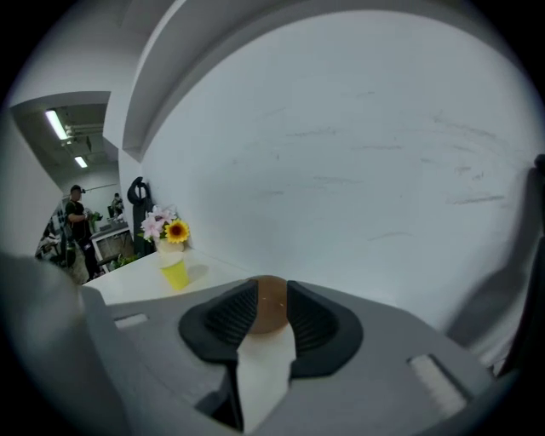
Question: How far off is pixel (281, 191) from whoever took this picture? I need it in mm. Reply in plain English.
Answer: Maybe 216 mm.

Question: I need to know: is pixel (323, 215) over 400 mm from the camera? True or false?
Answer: false

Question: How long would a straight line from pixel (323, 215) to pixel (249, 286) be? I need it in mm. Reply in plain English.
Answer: Approximately 147 mm.

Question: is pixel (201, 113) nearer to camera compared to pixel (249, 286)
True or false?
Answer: false

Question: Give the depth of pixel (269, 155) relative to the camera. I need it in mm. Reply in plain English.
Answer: I'd say 208 mm.

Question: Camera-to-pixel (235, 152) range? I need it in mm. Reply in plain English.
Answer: About 242 mm.

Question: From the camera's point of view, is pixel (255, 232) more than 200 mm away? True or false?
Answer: true

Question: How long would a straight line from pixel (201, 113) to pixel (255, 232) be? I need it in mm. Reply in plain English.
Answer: Straight line: 349 mm.

